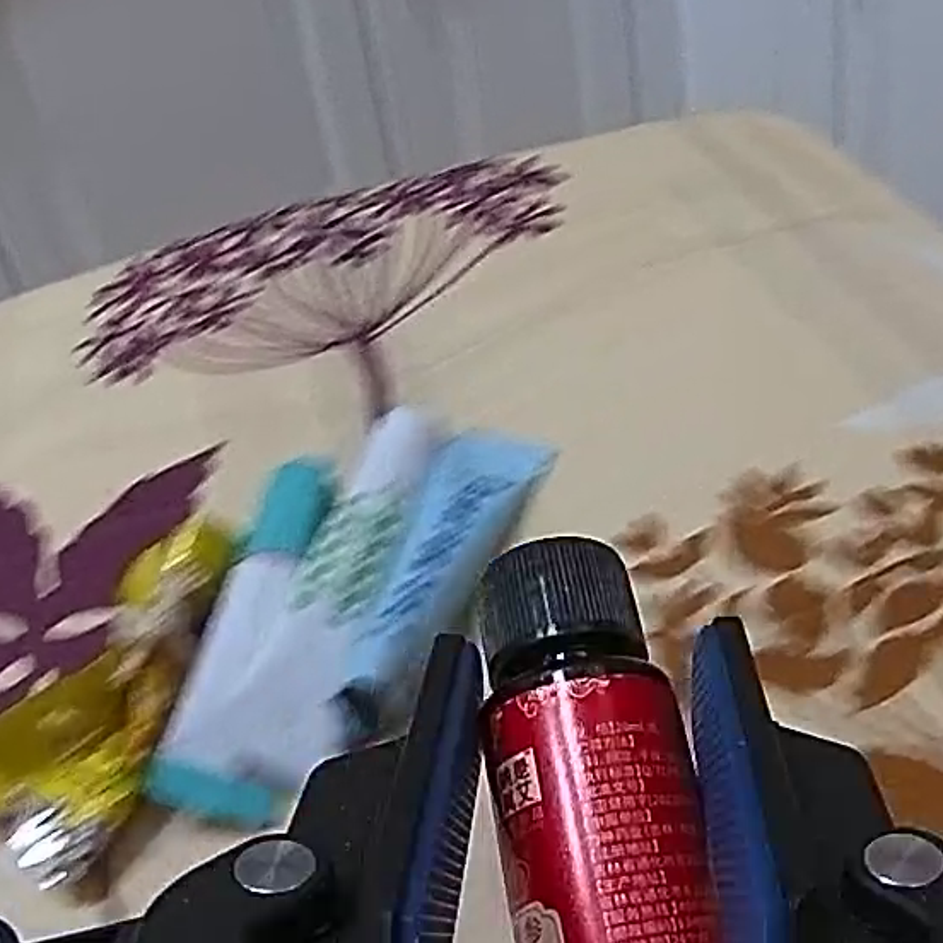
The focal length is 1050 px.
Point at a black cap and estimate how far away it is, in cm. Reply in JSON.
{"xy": [556, 588], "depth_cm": 12.3}
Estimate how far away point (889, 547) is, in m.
0.215
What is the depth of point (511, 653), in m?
0.118
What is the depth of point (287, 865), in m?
0.075
